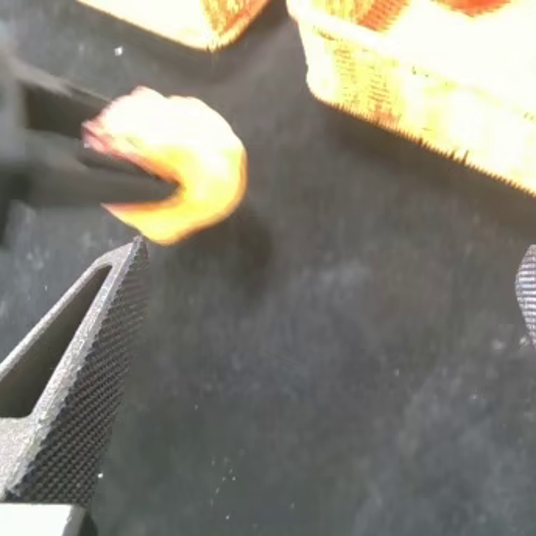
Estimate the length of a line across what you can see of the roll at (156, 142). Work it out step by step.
Physical size ≈ 7.6 cm
Endpoints: (132, 92), (200, 229)
Size in the image = √((200 − 132)² + (229 − 92)²) = 153 px
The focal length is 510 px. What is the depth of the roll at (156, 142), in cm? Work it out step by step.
Distance = focal length × physical size ÷ size in the image = 510 × 7.6 ÷ 153 = 25.3 cm
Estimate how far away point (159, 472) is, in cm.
27.3
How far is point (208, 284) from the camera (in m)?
0.31
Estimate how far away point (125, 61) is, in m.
0.41
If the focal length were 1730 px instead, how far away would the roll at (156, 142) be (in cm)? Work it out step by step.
Distance = focal length × physical size ÷ size in the image = 1730 × 7.6 ÷ 153 = 85.9 cm
